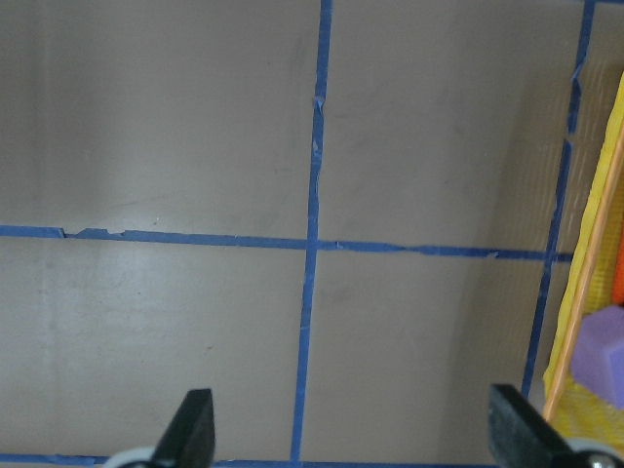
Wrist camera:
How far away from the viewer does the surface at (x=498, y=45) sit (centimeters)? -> 39.9 cm
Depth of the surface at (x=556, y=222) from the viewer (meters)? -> 0.435 m
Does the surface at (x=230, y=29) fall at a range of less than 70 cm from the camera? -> yes
